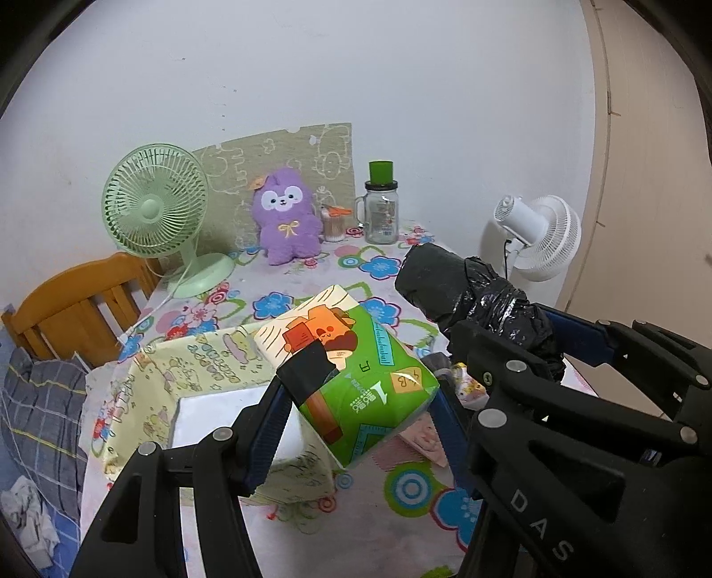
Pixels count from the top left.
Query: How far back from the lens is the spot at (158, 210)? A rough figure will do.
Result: 35 centimeters
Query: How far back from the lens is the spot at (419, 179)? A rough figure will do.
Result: 69 centimeters
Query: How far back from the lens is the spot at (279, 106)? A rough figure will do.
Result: 49 centimeters
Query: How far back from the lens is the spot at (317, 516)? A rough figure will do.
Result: 20 centimeters
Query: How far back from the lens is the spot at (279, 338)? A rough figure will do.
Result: 11 centimeters
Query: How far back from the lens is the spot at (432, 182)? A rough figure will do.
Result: 70 centimeters
